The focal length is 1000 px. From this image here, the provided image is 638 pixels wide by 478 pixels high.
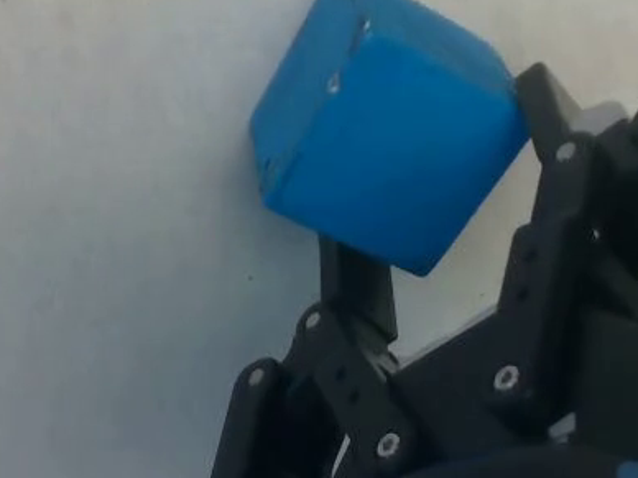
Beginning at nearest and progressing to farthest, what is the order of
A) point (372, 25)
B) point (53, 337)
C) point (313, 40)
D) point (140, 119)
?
1. point (372, 25)
2. point (313, 40)
3. point (140, 119)
4. point (53, 337)

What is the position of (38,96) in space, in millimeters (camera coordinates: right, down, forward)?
(-72, -37, 262)

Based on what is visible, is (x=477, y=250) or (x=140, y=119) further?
(x=477, y=250)

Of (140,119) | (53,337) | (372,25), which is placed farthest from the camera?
(53,337)

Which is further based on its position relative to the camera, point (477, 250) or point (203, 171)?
point (477, 250)

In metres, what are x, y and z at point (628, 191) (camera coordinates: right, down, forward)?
(0.057, -0.009, 0.187)

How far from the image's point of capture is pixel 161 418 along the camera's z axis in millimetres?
325

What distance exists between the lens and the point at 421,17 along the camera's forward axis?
0.813 ft

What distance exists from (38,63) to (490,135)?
0.12 metres

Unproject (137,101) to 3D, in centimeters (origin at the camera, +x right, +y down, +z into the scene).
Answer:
(-4.8, -3.6, 26.7)

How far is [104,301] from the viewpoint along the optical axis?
0.30 m

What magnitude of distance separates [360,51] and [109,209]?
0.336ft

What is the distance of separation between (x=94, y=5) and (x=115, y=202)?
0.06 metres

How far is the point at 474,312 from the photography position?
1.049 feet

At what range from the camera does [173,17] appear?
256mm

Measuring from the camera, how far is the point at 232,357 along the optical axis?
0.32 metres

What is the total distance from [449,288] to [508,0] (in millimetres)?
91

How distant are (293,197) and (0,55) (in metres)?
0.09

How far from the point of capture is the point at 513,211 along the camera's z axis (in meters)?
0.30

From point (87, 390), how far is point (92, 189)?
0.07 metres

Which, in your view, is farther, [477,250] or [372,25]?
[477,250]

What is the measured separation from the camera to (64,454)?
328 mm

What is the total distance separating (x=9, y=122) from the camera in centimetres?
26.5
